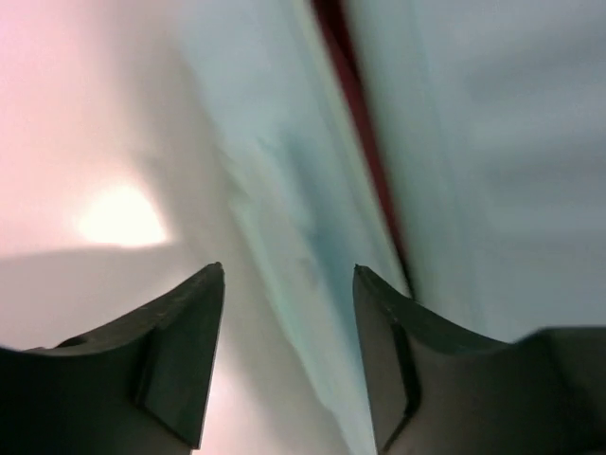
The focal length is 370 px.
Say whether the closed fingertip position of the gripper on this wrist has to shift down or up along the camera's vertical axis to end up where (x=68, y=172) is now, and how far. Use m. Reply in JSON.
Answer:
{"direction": "up", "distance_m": 0.046}

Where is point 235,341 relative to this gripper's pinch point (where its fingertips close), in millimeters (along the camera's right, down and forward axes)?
(-38, 53, 86)

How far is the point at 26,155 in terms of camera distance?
17.6cm

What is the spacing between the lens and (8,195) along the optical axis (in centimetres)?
17.2

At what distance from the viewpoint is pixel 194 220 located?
22.4cm

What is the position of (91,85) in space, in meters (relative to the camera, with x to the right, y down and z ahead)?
(-0.112, -0.074, 0.192)

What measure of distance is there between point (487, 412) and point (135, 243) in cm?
19.6

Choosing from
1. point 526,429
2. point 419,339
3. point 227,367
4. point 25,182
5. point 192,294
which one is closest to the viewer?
point 526,429

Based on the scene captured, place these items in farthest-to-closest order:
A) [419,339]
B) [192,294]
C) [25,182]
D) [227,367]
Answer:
1. [227,367]
2. [25,182]
3. [192,294]
4. [419,339]

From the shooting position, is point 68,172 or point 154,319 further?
point 68,172

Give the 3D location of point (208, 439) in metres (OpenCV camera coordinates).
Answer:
(-0.060, 0.129, 0.226)

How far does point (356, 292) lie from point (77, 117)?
0.542ft

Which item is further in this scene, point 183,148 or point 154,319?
point 183,148

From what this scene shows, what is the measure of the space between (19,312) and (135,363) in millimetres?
148

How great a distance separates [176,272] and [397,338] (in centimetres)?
16.6

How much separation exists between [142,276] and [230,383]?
87mm

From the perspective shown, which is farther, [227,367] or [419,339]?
[227,367]

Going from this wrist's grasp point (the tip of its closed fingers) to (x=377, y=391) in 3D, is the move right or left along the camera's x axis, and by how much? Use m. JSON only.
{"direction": "right", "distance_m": 0.027}

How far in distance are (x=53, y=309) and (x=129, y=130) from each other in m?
0.10

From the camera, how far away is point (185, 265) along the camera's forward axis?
22.1 cm

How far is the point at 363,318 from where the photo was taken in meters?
0.13

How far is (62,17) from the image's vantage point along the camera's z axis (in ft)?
0.60

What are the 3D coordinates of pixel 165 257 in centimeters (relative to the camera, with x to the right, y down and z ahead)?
(-8.2, 1.7, 21.5)

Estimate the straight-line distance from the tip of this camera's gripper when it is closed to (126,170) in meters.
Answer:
0.12

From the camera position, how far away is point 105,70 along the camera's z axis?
0.20 metres

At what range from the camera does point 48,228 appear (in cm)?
18.1

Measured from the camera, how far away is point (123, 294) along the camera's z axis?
0.662 ft
